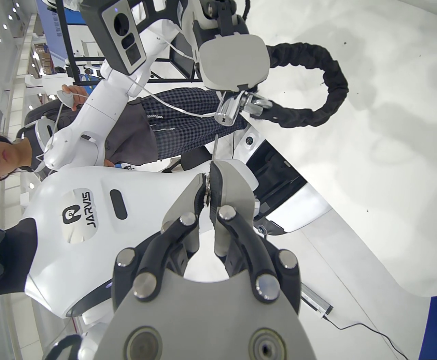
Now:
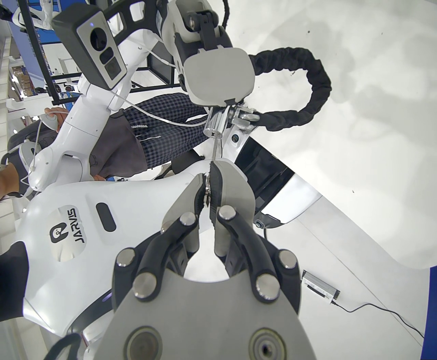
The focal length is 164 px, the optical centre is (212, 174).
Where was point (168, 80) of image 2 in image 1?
[189, 74]
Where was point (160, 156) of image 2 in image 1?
[172, 149]
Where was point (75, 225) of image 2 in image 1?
[89, 208]
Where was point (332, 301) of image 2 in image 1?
[323, 316]
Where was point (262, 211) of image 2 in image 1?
[266, 217]
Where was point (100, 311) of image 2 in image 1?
[102, 296]
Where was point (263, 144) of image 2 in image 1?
[278, 148]
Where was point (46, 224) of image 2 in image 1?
[59, 204]
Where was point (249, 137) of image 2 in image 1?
[264, 141]
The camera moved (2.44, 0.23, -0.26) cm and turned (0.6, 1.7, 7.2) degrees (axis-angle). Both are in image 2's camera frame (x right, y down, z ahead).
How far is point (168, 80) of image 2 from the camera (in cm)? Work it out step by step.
Same point in image 1: (189, 74)
Lens distortion: small
Without the rotation = (189, 74) rotated by (-0.6, -1.7, -7.2) degrees = (172, 80)
Shift in x = 172 - 168 = 4 px, too small to triangulate
Depth ≈ 111.1 cm
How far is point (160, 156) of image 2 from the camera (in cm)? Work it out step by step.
Same point in image 1: (172, 149)
Lens distortion: small
Without the rotation = (172, 149) rotated by (-0.6, -1.7, -7.2) degrees = (164, 156)
Shift in x = 164 - 160 = 4 px, too small to triangulate
Depth ≈ 88.5 cm
